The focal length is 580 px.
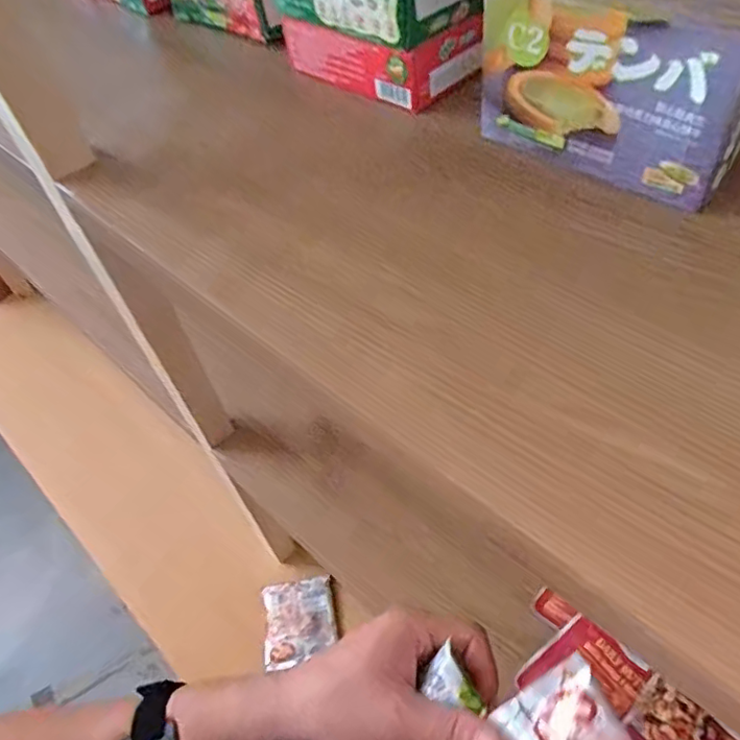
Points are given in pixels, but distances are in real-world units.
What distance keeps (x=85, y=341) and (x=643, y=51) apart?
138.2cm

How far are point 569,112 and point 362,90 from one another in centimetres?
16.8

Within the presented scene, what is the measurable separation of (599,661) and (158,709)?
13.16 inches

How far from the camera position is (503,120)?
363 mm

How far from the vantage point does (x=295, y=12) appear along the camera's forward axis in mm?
435

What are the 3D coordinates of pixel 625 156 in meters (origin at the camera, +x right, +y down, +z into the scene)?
(0.143, -0.119, 0.320)

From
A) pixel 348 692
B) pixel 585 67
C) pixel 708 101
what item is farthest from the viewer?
pixel 348 692

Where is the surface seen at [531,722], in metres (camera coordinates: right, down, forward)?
(0.088, 0.191, 0.315)

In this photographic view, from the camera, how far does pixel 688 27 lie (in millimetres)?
264

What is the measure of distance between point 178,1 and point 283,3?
184mm

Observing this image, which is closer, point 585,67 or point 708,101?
point 708,101

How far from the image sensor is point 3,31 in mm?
423

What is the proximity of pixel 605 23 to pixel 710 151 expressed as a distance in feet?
0.272

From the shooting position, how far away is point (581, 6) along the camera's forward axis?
29.0cm

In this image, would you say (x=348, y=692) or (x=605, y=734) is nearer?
(x=605, y=734)

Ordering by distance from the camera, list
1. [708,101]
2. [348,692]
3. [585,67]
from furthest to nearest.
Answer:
1. [348,692]
2. [585,67]
3. [708,101]

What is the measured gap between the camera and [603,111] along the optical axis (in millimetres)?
314

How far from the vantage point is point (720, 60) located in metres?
0.261

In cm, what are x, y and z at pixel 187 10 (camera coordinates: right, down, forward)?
(-17.2, -34.0, 55.6)

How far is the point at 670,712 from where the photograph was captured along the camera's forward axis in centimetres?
43.2

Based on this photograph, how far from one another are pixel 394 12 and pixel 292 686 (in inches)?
16.57

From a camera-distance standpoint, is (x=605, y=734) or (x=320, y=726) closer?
(x=605, y=734)

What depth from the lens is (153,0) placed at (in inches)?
23.19
